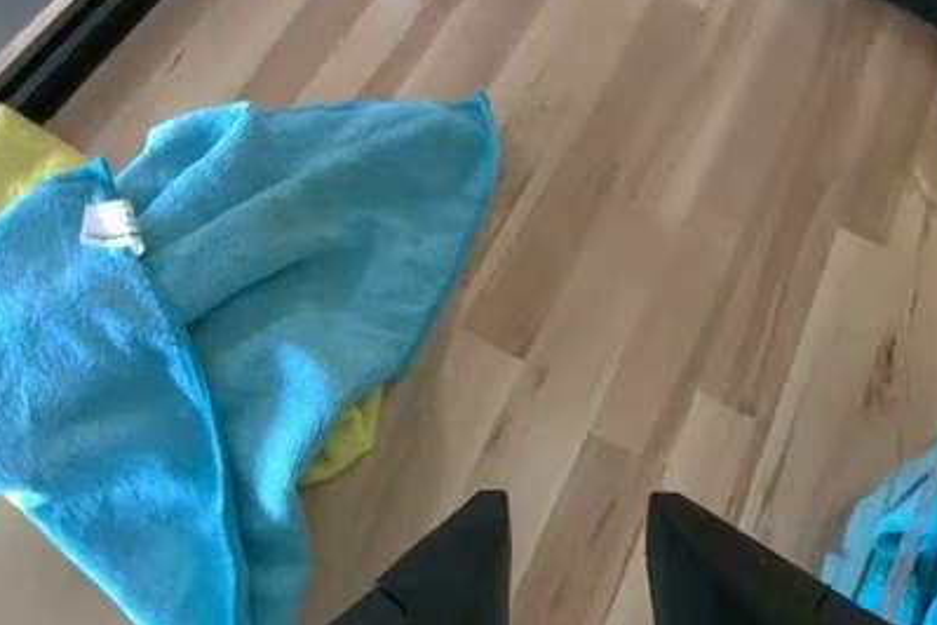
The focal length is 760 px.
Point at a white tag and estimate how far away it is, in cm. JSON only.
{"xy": [113, 231], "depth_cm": 31.7}
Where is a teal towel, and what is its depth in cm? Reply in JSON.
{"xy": [139, 381], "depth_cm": 31.0}
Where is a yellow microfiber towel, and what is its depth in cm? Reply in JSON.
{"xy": [19, 156], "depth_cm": 34.6}
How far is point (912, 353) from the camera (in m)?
0.43
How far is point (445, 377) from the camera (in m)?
0.38
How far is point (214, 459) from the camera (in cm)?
31.7
